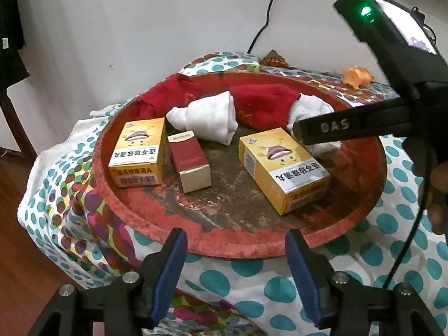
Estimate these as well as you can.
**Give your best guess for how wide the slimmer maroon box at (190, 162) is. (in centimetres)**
roughly 2.9 cm

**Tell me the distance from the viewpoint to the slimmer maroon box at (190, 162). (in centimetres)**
roughly 20.5 cm

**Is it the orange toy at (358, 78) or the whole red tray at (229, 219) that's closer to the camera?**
the whole red tray

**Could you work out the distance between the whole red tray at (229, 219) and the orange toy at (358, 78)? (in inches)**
roughly 16.6 in

